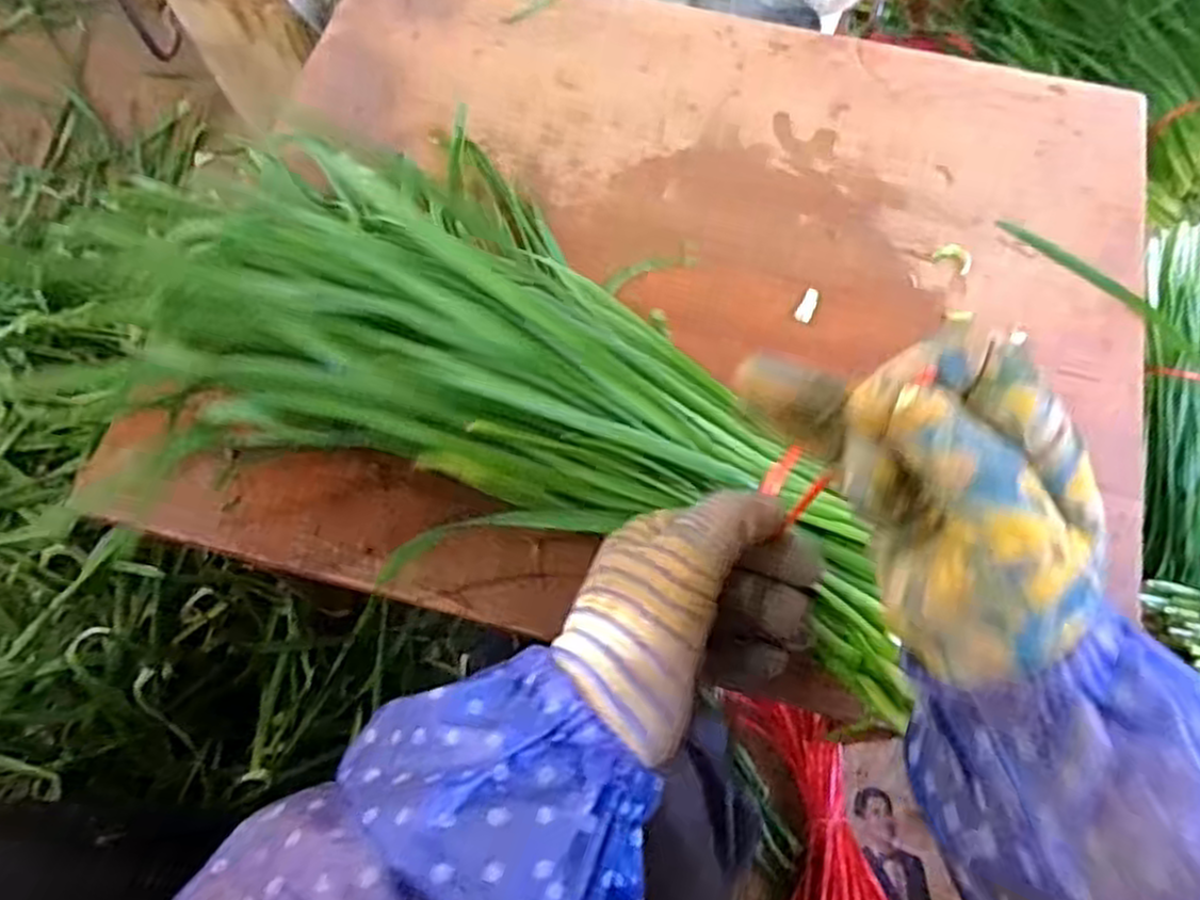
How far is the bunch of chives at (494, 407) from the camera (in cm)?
36.5
